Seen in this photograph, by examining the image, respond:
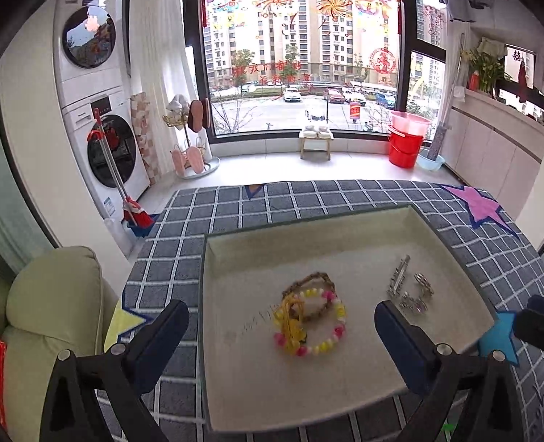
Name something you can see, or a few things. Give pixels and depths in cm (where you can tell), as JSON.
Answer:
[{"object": "tray", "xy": [375, 261], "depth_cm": 24.6}, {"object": "bracelets", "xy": [312, 312]}]

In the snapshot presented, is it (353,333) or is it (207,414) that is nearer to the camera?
(207,414)

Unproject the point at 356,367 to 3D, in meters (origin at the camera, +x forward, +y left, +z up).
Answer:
(0.154, -0.073, -0.127)

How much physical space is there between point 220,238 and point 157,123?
1.693m

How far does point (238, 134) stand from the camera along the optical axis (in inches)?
74.04

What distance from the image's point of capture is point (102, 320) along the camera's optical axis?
344 mm

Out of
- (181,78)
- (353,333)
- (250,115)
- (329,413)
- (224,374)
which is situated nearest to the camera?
(329,413)

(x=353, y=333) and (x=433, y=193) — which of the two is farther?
(x=433, y=193)

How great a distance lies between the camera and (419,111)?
1.606 metres

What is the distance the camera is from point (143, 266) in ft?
0.870

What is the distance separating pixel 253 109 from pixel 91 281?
1.827 meters

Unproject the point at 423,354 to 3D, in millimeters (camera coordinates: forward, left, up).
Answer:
(56, -54, -47)

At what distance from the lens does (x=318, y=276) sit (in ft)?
0.751

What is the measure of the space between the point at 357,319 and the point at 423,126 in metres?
1.899

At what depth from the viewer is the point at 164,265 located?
266 millimetres

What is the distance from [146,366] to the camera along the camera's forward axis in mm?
59

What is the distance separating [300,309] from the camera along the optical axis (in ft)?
0.633

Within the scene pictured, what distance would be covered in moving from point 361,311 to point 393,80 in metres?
2.134
